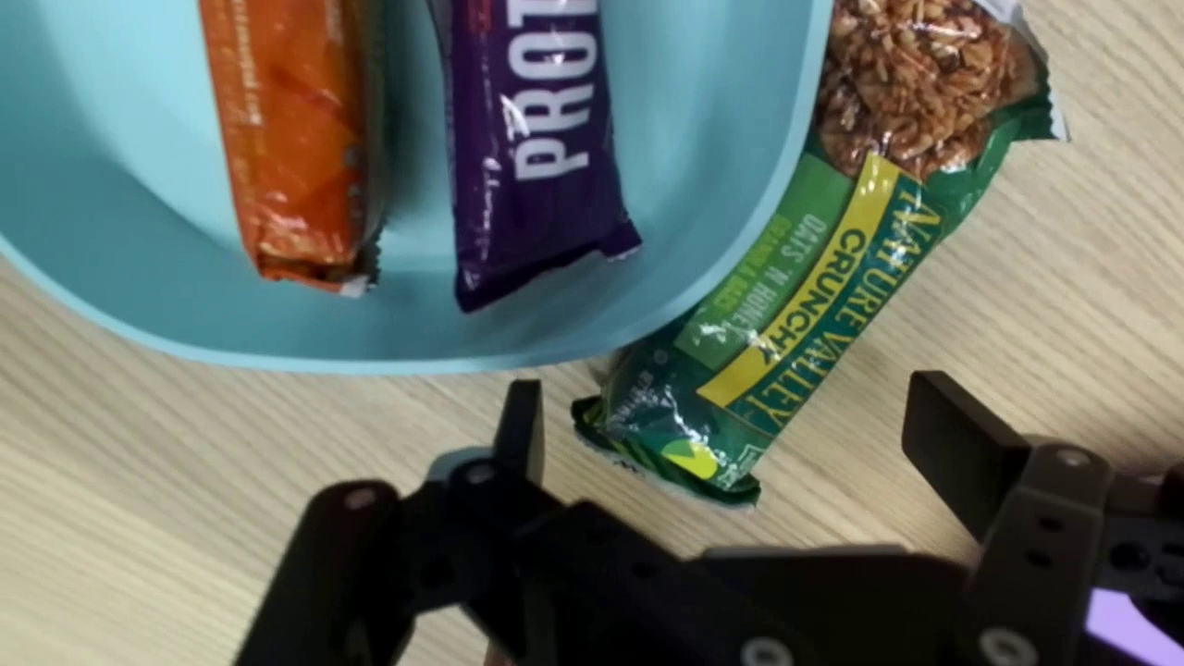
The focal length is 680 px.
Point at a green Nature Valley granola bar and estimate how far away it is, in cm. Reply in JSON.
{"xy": [935, 93], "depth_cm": 13.6}
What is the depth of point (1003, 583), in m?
0.08
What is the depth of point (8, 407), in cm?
20.1
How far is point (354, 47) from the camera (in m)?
0.12
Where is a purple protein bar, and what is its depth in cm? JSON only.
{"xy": [540, 214], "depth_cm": 13.6}
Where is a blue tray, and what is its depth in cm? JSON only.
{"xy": [117, 215], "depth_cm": 16.5}
